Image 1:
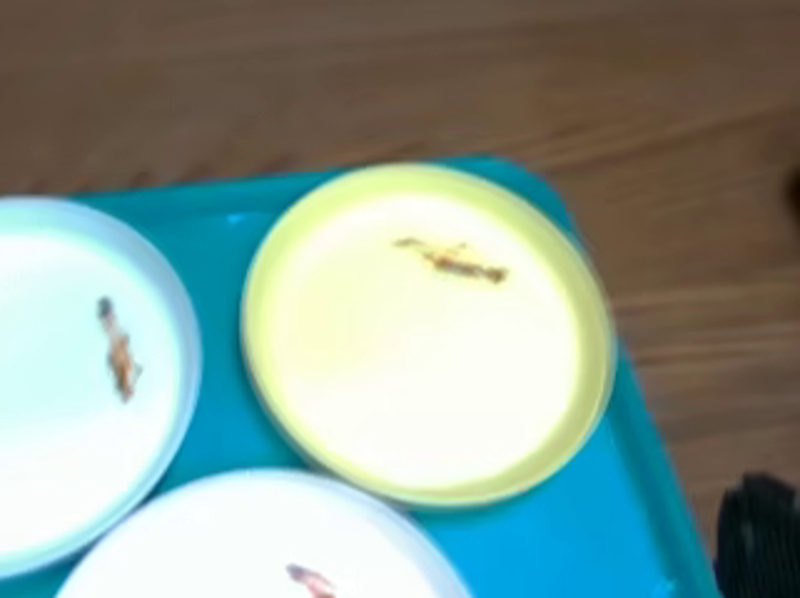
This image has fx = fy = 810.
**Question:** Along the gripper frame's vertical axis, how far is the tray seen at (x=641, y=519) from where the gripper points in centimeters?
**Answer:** Down: 22.4 centimetres

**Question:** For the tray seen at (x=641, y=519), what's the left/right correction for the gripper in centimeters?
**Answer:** Right: 15.0 centimetres

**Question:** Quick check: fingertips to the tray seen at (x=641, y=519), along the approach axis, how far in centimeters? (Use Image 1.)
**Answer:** Around 21.3 centimetres

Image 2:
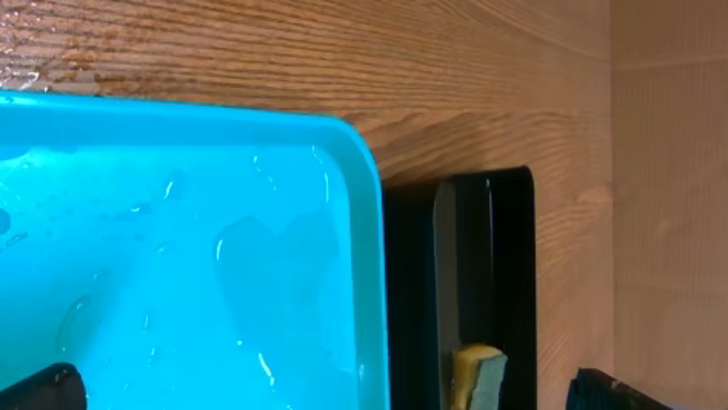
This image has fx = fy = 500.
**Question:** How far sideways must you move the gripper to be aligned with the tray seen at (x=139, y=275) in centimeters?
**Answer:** Left: 7.4 centimetres

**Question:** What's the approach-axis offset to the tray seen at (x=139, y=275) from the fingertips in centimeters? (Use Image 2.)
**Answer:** Around 9.8 centimetres

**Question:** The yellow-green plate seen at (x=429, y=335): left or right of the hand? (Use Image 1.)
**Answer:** Right

